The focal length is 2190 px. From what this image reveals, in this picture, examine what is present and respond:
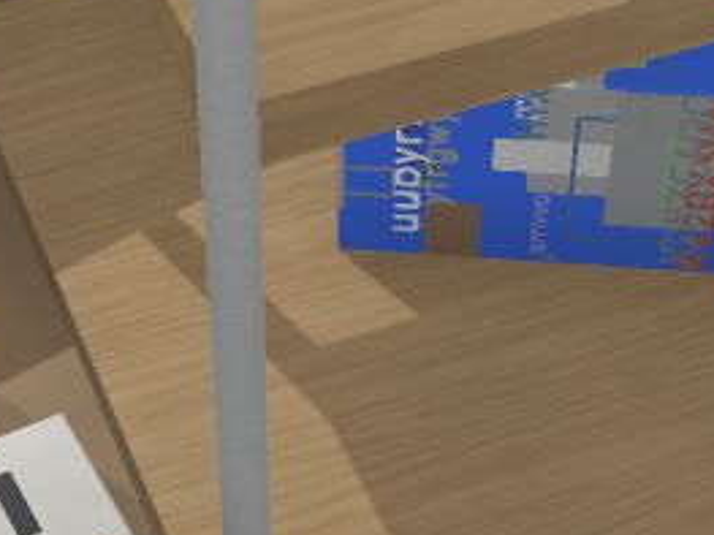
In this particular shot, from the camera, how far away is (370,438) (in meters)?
0.640

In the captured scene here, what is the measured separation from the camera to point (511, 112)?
25.45 inches

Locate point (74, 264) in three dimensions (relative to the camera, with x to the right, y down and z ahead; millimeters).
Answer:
(-89, -1, 688)

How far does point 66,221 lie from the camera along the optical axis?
701 mm

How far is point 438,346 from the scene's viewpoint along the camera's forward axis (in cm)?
66.6

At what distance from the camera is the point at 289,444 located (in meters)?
0.638

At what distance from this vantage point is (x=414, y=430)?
64.2 centimetres

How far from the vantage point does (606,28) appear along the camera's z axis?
438 mm

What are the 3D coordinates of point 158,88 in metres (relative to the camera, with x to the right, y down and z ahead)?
(-0.068, -0.061, 0.747)

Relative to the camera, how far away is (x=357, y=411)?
2.123 ft

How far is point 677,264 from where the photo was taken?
2.250 feet
